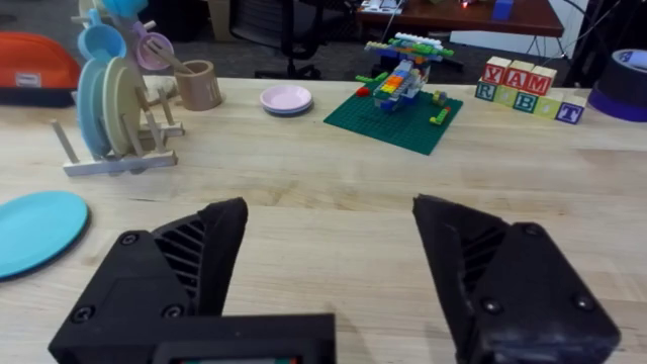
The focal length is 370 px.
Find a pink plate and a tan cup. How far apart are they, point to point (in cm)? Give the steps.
Pink plate: pixel (286, 97), depth ≈ 58.0 cm
Tan cup: pixel (198, 89), depth ≈ 54.5 cm
Gap in the image plane ≈ 12.6 cm
Depth gap = 58.0 − 54.5 = 3.5 cm
Distance = √(gap in the image plane² + depth gap²) = √(12.6² + 3.5²) = 13.1 cm
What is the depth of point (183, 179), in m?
0.442
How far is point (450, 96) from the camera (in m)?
0.595
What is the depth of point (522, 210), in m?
0.397
